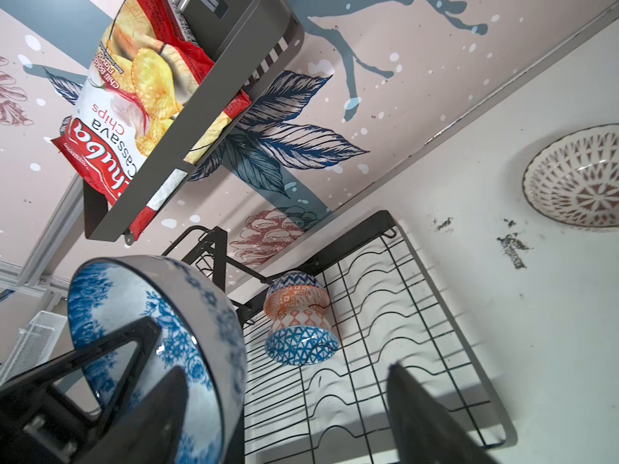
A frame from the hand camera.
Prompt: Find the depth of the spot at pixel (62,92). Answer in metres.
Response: 0.373

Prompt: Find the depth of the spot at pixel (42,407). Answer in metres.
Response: 0.126

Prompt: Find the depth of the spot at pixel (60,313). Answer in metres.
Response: 0.615

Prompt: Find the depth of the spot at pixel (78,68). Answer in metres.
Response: 0.357

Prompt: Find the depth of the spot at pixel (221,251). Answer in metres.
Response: 0.350

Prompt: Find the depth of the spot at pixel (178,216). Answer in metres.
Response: 0.575

